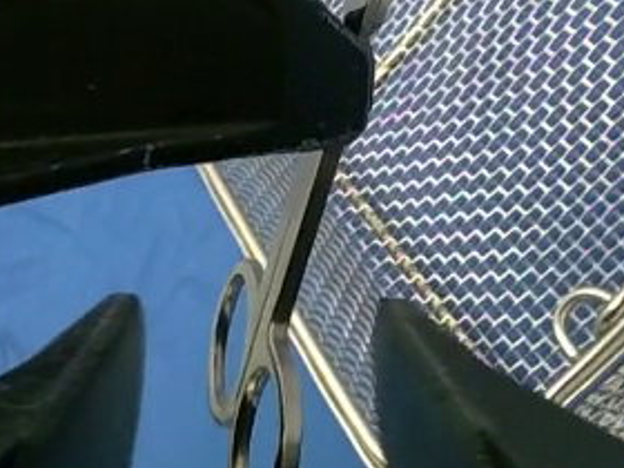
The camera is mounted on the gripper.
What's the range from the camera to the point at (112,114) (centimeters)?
Somewhere near 9.5 cm.
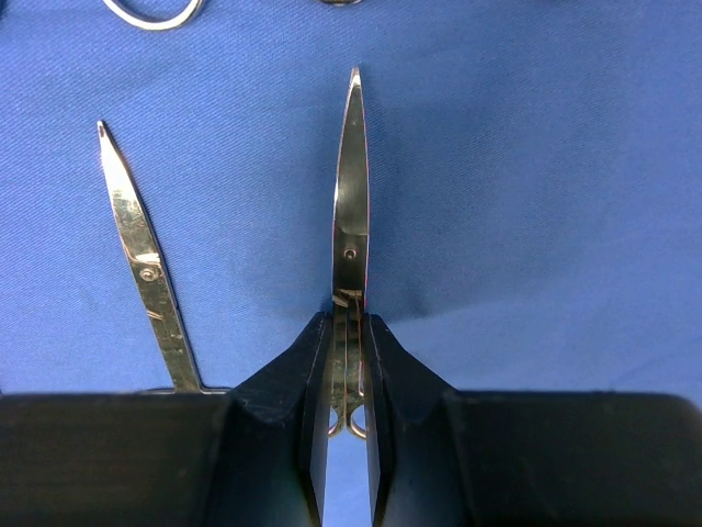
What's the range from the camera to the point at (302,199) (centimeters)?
Somewhere near 12.5 cm.
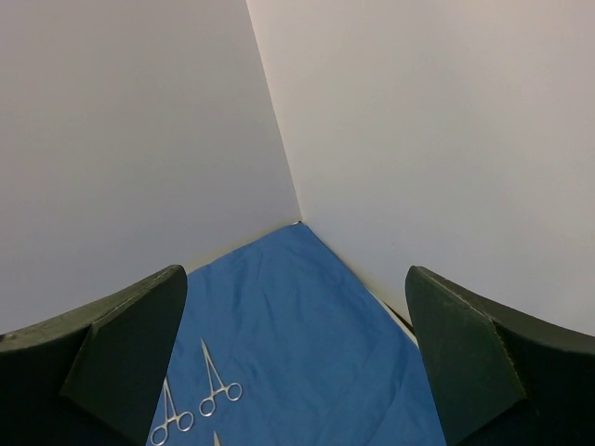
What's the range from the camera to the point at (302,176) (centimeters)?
Somewhere near 82.1 cm.
